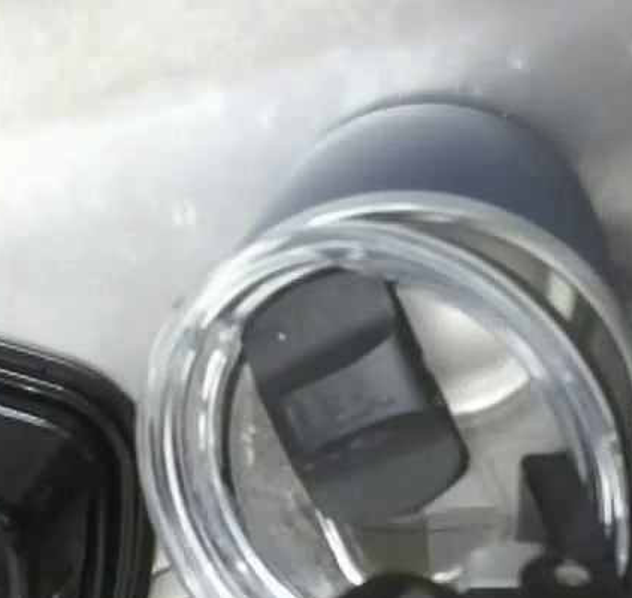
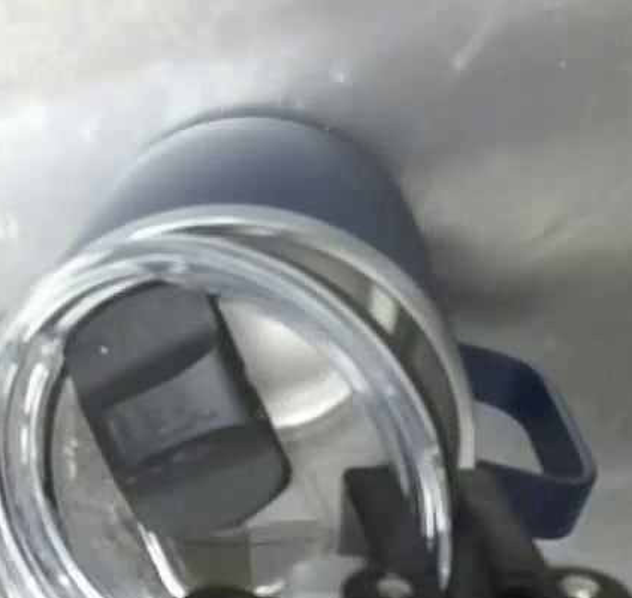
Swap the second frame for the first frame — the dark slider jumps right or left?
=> right
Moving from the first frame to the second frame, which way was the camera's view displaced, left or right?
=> right
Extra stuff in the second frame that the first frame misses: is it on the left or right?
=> right
